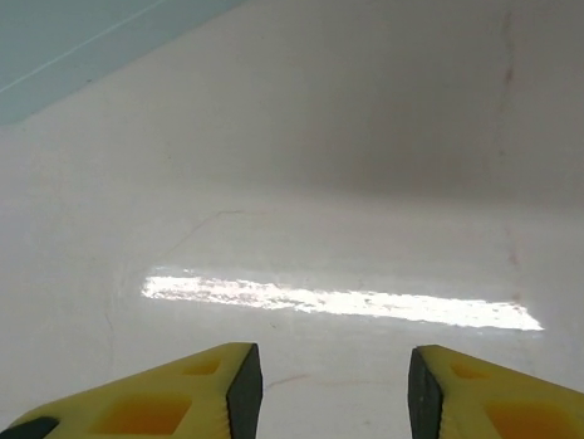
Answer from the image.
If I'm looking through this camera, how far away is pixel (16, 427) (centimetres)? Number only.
6.6

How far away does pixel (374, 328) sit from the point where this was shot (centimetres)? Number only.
16.9

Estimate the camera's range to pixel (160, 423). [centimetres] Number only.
7.5

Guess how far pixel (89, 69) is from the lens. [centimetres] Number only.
16.7

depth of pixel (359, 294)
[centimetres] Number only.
16.7

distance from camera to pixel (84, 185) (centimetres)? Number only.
17.8

